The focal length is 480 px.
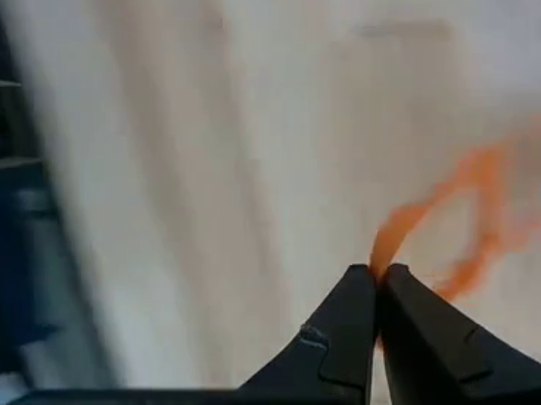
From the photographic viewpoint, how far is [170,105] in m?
0.240

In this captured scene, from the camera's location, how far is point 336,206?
200 mm

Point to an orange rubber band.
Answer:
[503,212]

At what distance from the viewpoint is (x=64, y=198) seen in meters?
0.302

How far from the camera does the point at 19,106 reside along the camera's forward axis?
0.273 m

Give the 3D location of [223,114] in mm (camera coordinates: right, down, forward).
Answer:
(-20, -40, 223)

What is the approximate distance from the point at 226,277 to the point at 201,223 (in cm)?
3.0

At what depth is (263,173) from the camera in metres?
0.218

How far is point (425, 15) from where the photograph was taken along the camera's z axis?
0.527 ft

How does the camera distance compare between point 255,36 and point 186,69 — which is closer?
point 255,36

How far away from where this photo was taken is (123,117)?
26.2cm

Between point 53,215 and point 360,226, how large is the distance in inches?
7.58

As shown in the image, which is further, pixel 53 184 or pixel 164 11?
pixel 53 184

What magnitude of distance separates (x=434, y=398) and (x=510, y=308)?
0.402ft

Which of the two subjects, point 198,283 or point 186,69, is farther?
point 198,283

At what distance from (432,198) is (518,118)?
4.2cm

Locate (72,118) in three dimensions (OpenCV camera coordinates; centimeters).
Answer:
(-10.8, -4.7, 28.5)

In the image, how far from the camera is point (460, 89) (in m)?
0.159
